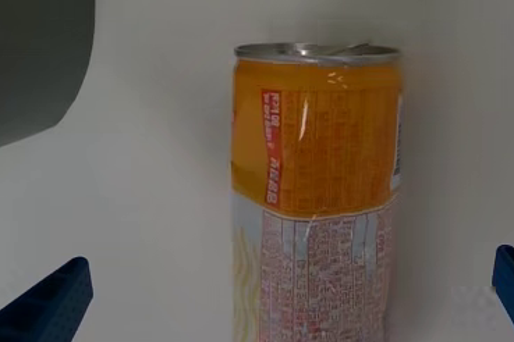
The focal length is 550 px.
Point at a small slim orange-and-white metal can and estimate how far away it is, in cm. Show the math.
Location: (315, 248)
Endpoints: (232, 248), (391, 254)
Apparent size = √((391 − 232)² + (254 − 248)²) = 159 px
True size ≈ 5.0 cm
Depth = focal length × true size / apparent size = 550 × 5.0 / 159 = 17.3 cm
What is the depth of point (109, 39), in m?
0.256
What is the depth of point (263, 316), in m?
0.167
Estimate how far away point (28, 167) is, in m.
0.305
